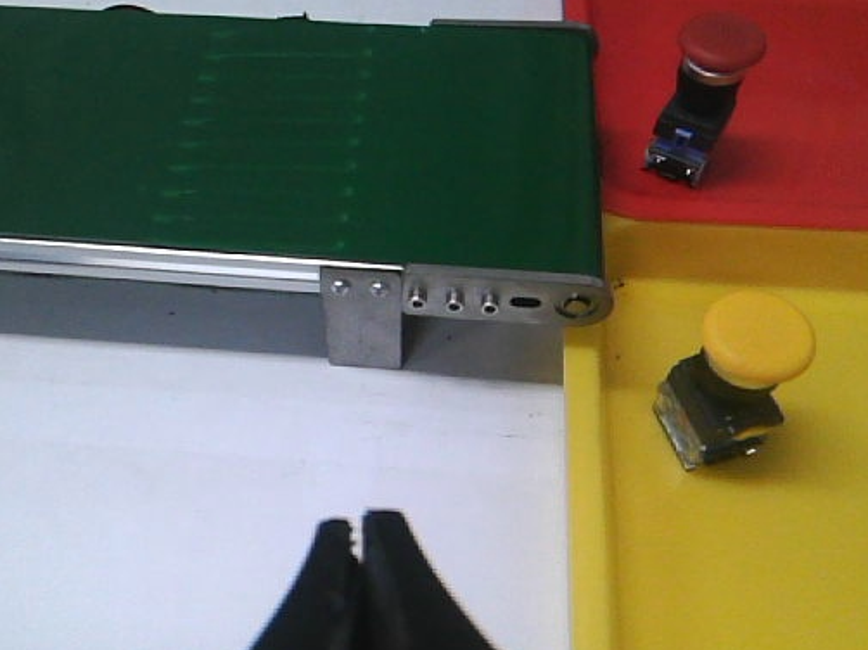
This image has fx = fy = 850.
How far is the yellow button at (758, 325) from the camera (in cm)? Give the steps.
True span ≈ 3.6 cm
Edge pixels: (758, 291), (758, 388)
Apparent span = 388 − 291 = 97 px
Depth = focal length × true span ÷ apparent span = 850 × 3.6 ÷ 97 = 31.5 cm
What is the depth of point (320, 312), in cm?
40.8
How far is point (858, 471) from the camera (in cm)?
34.9
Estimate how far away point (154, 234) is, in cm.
34.6
